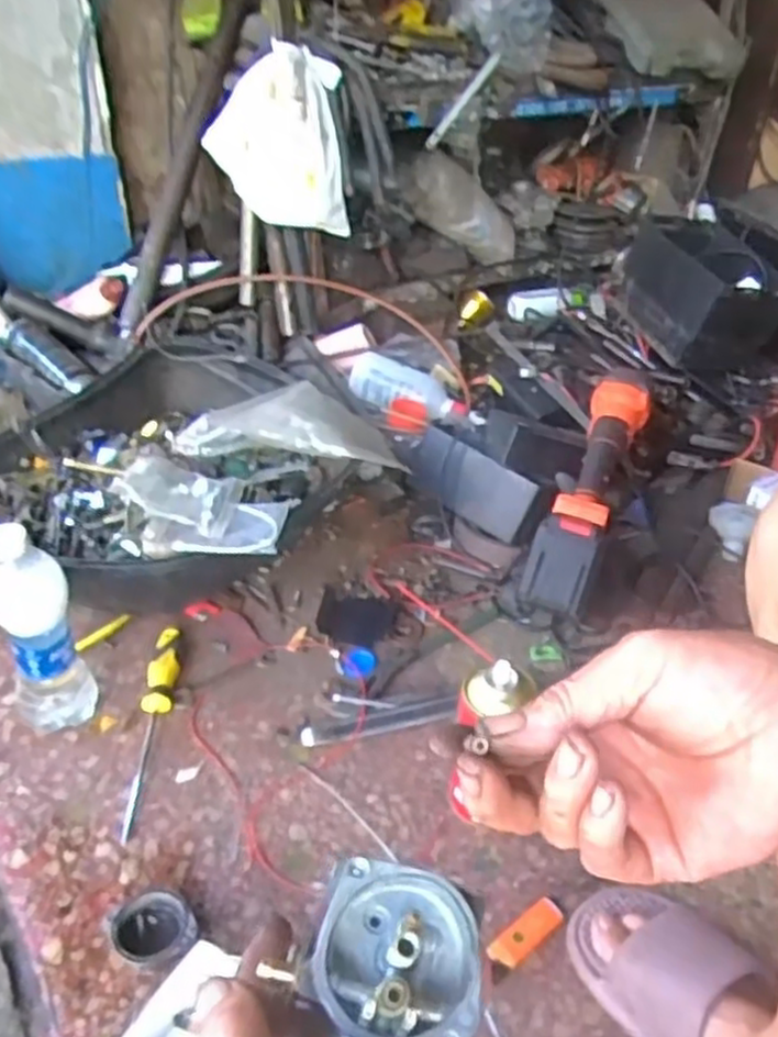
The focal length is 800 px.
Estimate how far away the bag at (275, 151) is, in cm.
106.0
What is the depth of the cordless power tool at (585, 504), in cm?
93.9
